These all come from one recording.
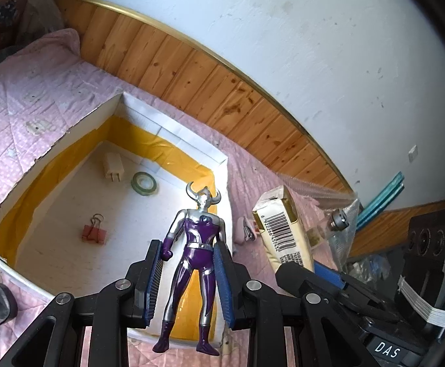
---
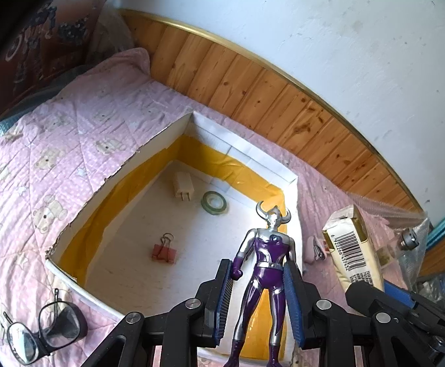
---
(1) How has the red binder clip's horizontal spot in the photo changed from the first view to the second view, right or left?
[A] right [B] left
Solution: [A]
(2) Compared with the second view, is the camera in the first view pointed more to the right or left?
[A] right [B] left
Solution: [A]
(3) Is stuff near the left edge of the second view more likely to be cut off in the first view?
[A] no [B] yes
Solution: [B]
